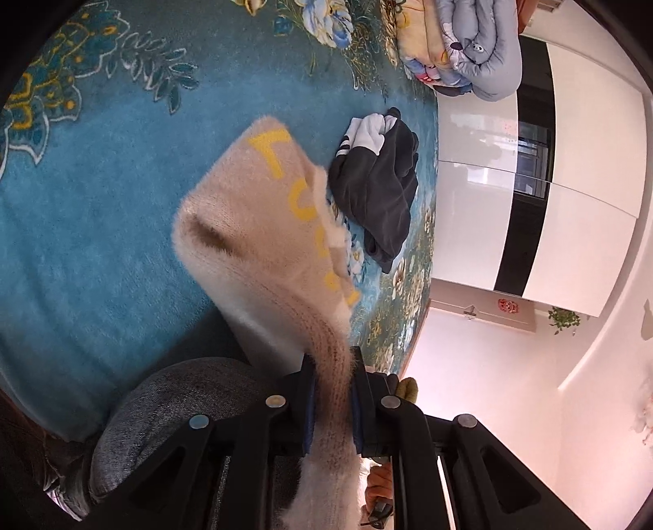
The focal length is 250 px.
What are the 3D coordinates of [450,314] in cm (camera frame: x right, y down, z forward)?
(158.9, 35.9, 304.0)

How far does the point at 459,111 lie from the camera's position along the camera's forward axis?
1153 millimetres

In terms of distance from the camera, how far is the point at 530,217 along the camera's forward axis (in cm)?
132.9

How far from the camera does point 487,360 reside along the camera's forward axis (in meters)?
2.408

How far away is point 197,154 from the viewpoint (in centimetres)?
17.7

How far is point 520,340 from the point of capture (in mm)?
2454

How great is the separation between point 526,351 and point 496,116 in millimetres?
2647

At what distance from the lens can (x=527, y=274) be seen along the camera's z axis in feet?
5.171

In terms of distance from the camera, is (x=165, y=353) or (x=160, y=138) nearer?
(x=160, y=138)

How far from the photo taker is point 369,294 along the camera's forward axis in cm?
63.7

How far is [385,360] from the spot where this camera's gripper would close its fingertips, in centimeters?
90.1

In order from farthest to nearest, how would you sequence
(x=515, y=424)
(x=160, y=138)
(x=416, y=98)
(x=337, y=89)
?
(x=515, y=424)
(x=416, y=98)
(x=337, y=89)
(x=160, y=138)

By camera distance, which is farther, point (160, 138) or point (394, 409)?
point (160, 138)

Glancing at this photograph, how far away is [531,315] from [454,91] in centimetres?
322.7

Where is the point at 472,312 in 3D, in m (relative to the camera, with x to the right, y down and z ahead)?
(1.907, 0.336, 2.961)

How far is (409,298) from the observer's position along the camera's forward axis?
3.648 feet

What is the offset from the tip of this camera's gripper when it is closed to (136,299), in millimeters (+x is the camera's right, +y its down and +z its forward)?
(-155, -24, 27)

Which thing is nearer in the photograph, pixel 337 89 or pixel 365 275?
pixel 337 89

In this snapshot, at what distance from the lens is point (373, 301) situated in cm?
67.9

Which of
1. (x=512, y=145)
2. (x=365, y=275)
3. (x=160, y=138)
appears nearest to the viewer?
(x=160, y=138)

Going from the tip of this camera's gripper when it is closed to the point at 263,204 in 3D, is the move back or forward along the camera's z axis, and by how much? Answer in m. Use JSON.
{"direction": "forward", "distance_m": 0.088}

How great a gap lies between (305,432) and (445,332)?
3160mm

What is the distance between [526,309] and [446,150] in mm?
2768

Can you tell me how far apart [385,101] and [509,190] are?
4.494 feet

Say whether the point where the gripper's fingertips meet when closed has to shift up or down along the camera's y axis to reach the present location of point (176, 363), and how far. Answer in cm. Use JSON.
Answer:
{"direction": "down", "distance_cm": 3.9}

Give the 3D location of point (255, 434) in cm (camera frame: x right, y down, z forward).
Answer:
(-2.2, 4.4, 6.3)

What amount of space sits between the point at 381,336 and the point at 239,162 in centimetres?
73.5
